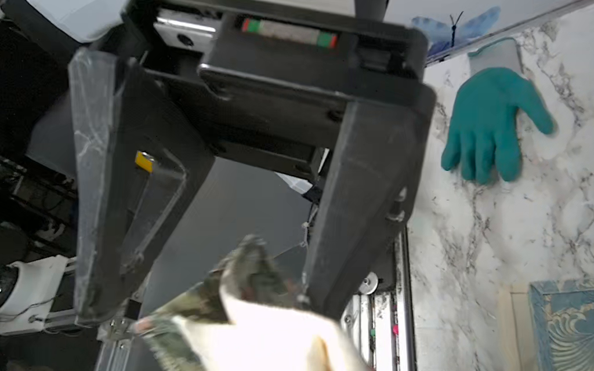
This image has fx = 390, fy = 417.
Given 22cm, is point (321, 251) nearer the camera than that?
yes
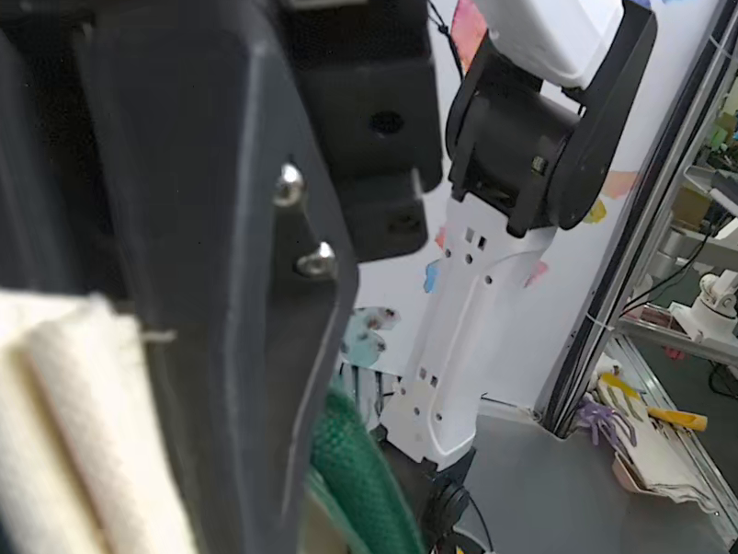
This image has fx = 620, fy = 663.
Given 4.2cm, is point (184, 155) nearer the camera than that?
no
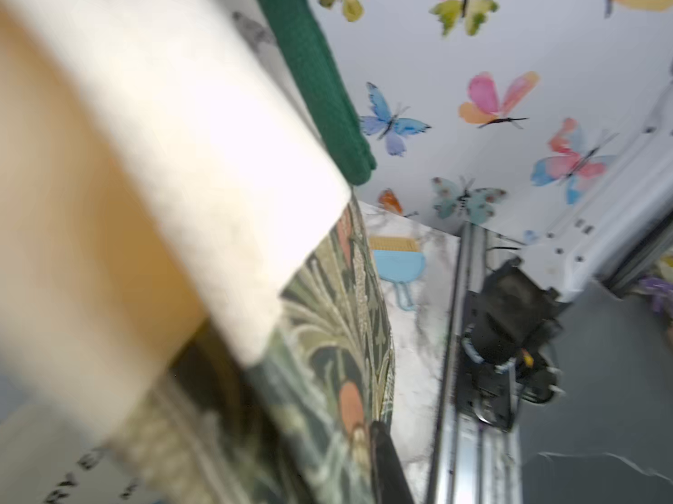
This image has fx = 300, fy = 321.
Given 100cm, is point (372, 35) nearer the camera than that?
yes
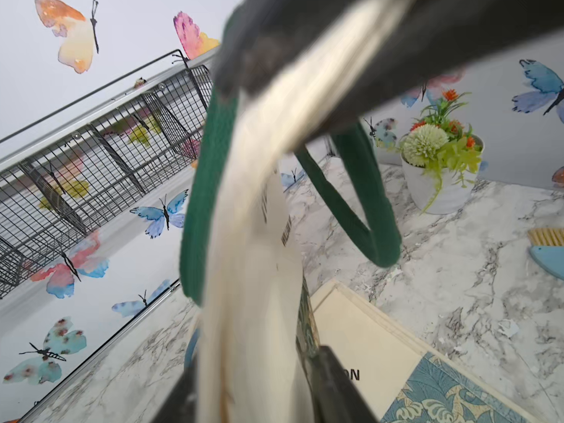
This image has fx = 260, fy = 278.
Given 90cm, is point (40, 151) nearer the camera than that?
yes
